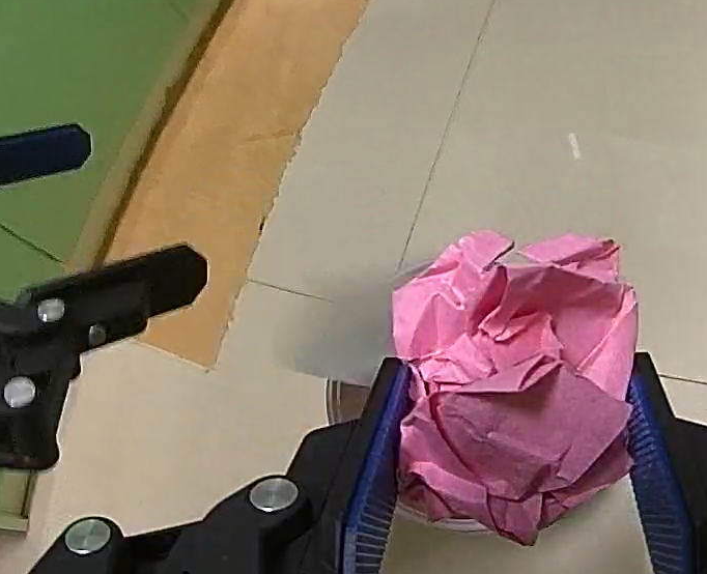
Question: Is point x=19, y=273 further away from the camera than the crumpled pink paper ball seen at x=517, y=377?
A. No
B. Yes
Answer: B

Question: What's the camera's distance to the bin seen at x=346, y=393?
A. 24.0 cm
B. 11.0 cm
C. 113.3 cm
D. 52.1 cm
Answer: D

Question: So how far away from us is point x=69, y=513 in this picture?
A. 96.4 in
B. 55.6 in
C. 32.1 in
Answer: C

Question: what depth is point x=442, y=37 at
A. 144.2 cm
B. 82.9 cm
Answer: B

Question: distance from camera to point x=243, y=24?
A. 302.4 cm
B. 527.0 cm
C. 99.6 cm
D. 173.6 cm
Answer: C

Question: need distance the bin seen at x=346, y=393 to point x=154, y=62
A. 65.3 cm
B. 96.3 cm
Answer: A

